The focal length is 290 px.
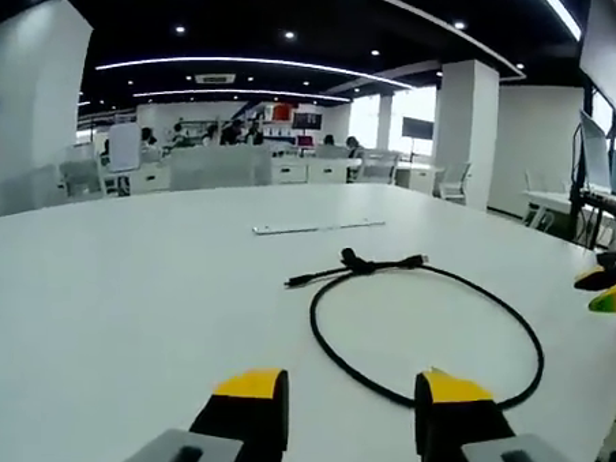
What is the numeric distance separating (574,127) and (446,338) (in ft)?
17.11

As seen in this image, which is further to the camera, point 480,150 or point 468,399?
point 480,150

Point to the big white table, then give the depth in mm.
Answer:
(134, 295), 308 mm

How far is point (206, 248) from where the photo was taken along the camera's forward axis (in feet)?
1.52

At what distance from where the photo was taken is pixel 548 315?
253mm

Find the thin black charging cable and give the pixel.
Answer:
(431, 337)

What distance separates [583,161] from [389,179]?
2.40 m

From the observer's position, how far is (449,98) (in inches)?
156.84

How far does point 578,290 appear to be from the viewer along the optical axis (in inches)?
11.65

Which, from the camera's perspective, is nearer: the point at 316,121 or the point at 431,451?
the point at 431,451

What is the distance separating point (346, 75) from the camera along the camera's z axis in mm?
5582

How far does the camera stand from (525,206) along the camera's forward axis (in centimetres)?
399.7

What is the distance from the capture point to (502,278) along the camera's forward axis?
361mm

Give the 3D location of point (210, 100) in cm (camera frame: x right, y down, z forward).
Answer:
(-229.1, -294.1, 578.7)

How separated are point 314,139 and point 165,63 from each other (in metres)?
3.59

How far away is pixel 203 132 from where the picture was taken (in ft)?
18.86

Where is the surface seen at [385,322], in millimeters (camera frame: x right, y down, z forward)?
(78, 95, 279)

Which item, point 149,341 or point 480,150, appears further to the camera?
point 480,150

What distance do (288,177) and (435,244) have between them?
212.5cm
